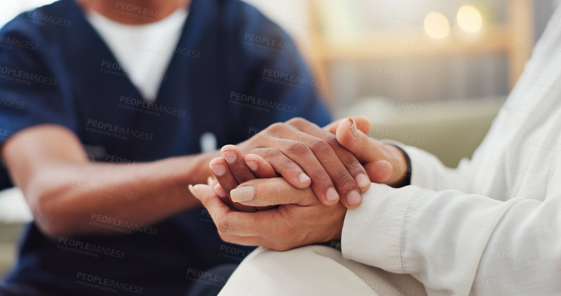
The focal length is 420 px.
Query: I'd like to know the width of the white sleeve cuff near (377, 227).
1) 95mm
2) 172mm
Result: 1
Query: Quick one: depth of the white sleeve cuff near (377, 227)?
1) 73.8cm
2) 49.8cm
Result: 2
